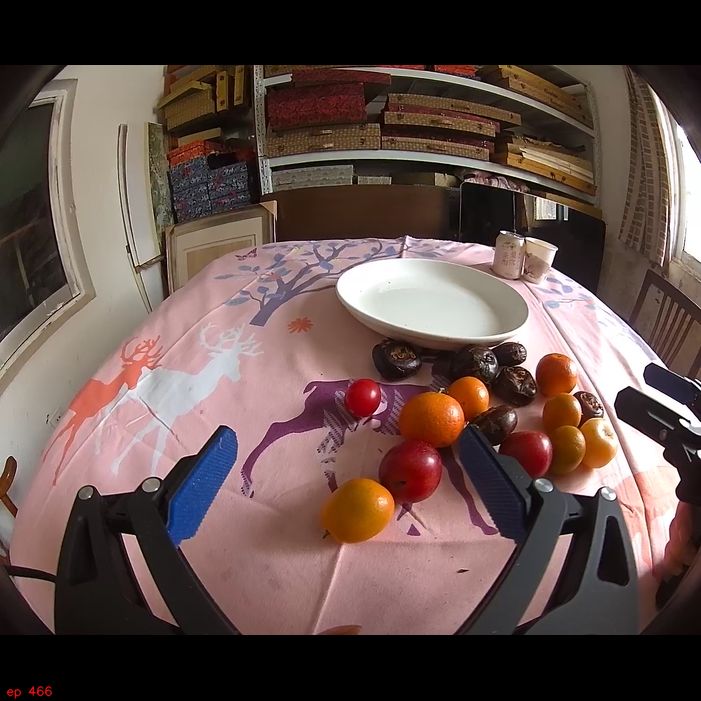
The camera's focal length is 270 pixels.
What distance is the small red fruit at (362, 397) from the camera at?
20.2 cm
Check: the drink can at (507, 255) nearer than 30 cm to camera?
no
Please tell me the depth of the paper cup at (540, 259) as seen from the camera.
40.6 cm
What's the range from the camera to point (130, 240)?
93.0 cm
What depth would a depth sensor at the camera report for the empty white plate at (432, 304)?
35.3 cm
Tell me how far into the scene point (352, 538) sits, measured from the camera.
11.9 cm
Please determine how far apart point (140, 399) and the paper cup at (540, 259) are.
66.6 cm
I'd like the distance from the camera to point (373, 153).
98.1 cm
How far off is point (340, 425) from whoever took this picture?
20.8 cm
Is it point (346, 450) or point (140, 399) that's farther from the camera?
point (140, 399)
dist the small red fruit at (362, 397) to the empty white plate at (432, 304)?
20.9 cm
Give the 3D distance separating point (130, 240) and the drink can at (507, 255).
152.8 cm
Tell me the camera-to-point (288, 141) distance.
94.0 cm
